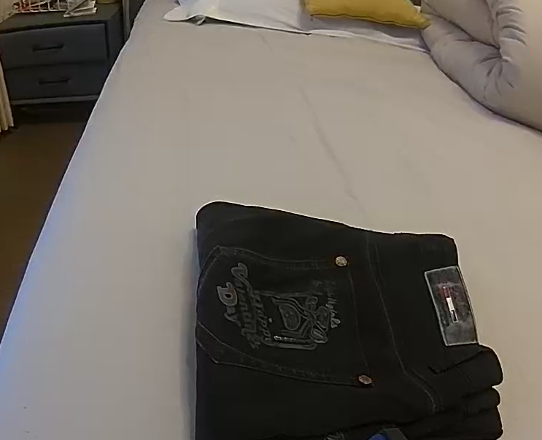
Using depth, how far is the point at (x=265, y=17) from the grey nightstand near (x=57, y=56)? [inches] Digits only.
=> 31.5
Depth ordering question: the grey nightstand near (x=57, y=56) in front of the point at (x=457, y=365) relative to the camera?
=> No.
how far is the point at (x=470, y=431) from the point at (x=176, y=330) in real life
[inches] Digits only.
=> 9.3
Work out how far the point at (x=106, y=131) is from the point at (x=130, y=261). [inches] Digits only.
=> 11.4
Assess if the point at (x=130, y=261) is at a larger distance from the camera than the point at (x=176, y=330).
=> Yes.
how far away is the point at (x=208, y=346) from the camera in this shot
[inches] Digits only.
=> 10.7
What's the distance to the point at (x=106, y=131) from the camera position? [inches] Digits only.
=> 23.6
